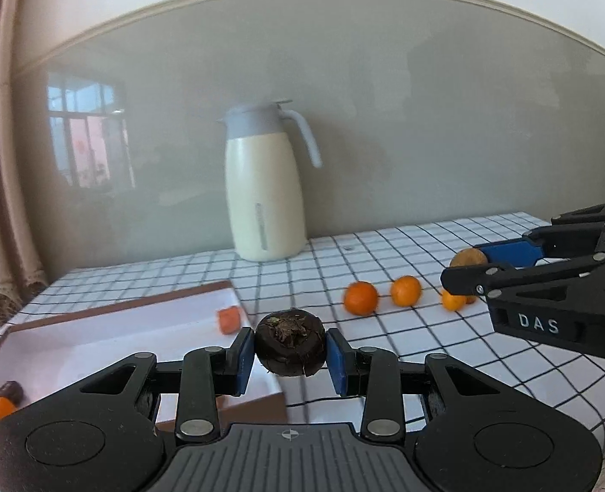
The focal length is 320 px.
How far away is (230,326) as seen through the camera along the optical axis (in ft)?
1.118

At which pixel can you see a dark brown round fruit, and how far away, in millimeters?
(290, 343), 140 millimeters

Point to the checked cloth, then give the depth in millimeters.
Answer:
[418,348], 295 millimeters

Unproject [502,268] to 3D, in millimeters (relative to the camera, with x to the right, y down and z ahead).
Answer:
(110, 11, 150)

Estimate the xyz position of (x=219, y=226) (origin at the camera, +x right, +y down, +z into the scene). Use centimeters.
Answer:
(-17.4, -4.2, 65.6)

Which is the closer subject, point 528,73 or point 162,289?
point 162,289

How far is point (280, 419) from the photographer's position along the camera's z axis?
0.673ft

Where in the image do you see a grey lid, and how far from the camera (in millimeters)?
(255, 122), 498 millimeters

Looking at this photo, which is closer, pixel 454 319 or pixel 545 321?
pixel 545 321

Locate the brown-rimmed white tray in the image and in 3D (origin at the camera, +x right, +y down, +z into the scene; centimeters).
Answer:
(91, 340), at (-27.1, 11.9, 33.2)

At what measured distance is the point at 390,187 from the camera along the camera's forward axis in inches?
26.06

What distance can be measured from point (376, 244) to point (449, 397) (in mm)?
534

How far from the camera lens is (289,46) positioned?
22.06 inches

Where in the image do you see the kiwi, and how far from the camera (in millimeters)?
(467, 258), 192 millimeters

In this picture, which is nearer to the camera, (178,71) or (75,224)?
(178,71)

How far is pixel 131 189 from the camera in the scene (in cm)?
61.5

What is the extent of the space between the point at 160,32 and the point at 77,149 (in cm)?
32.2

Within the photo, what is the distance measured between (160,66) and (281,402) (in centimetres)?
66.0

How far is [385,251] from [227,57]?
1.612 ft

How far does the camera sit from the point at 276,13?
0.535 m

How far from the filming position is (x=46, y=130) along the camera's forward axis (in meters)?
0.546

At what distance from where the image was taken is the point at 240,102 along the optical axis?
1.926 feet
